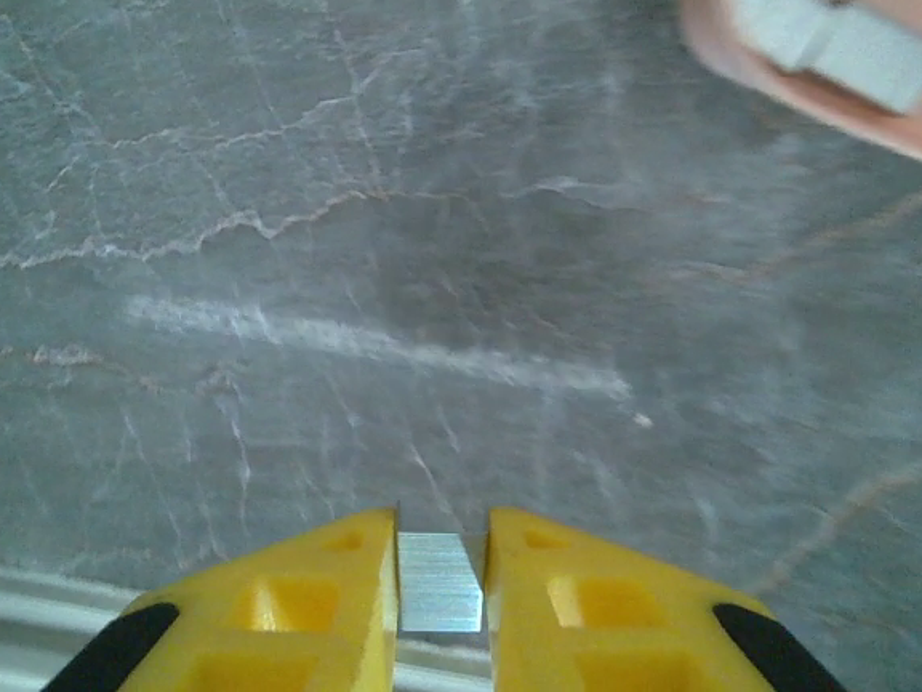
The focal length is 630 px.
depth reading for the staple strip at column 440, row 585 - 9 cm
